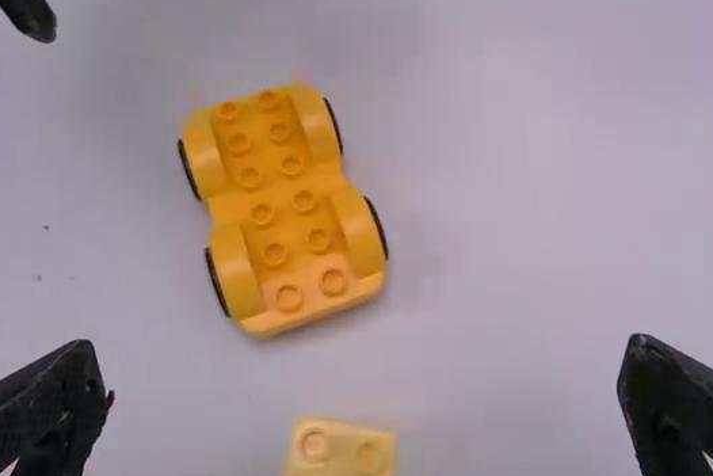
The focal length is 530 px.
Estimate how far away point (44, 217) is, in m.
0.213
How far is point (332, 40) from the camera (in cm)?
26.1
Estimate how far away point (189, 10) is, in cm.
26.9
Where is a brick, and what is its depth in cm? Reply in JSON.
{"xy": [340, 459], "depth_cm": 15.5}
